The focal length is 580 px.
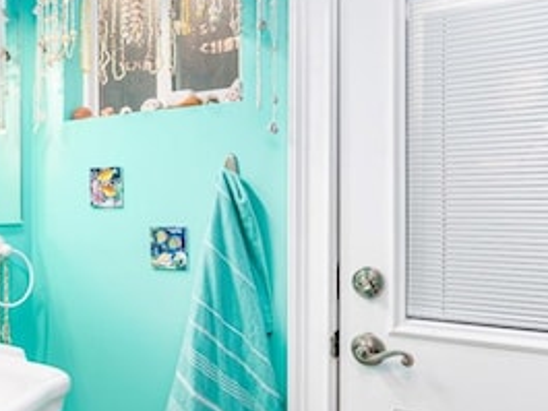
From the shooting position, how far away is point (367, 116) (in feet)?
4.09

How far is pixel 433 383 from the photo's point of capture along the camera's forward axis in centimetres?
122

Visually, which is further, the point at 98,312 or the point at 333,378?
the point at 98,312

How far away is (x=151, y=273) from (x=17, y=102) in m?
0.63

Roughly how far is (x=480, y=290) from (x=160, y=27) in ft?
3.05

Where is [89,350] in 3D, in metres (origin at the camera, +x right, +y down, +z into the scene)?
(-0.51, 0.40, 1.52)

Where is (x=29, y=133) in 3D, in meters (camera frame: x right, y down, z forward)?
(-0.71, -0.21, 1.57)

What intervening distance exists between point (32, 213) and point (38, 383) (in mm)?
590

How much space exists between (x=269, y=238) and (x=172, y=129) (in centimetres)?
36

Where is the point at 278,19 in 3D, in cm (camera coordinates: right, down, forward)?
(0, -41, 130)

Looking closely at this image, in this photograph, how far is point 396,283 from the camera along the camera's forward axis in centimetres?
123

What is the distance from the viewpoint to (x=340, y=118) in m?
1.27

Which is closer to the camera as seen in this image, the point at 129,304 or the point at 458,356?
the point at 458,356

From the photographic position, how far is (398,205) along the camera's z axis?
1233 mm

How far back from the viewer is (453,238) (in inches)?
47.7

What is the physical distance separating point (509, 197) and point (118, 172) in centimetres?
87

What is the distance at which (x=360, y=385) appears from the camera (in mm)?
1264

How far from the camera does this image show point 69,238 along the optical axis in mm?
1534

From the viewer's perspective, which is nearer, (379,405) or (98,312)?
(379,405)

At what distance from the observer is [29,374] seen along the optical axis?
4.01ft

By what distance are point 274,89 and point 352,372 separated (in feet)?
2.05
